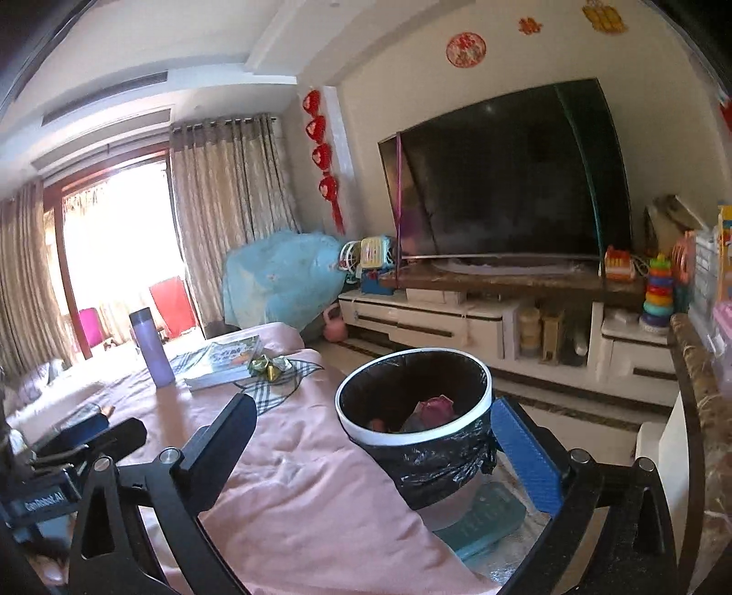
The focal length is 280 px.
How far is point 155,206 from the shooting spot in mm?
2349

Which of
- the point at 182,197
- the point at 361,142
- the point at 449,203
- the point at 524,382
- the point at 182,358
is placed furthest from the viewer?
the point at 182,197

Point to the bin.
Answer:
[414,403]

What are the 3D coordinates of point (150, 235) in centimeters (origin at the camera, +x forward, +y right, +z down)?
(245.1, -258.0, -91.3)

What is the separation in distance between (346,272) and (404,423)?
1.565m

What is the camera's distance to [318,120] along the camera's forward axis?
171.2 cm

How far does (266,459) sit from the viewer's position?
0.278 m

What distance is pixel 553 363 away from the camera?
0.905 m

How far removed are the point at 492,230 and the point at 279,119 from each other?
250.1 centimetres

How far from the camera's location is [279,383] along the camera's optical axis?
0.453 m

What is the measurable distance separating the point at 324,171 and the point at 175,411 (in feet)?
6.288

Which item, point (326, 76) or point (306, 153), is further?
point (306, 153)

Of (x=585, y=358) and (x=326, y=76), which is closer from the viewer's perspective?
(x=585, y=358)

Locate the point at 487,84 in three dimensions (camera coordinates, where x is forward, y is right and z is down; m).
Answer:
(0.901, 0.542, -1.068)

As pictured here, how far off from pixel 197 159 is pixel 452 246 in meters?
2.294

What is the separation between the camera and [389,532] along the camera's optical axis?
0.559ft

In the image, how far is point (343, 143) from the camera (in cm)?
175.4

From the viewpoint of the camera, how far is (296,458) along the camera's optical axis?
0.275 meters
